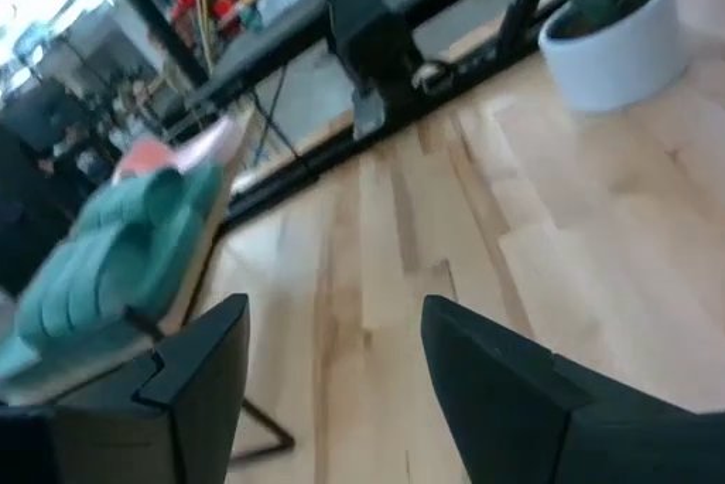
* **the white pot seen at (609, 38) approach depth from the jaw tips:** 30.0 centimetres
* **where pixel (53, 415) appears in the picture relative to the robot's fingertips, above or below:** below
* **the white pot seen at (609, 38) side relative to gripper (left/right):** right
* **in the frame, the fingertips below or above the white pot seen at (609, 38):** below
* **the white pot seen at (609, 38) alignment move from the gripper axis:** right by 24.1 centimetres and up by 7.8 centimetres
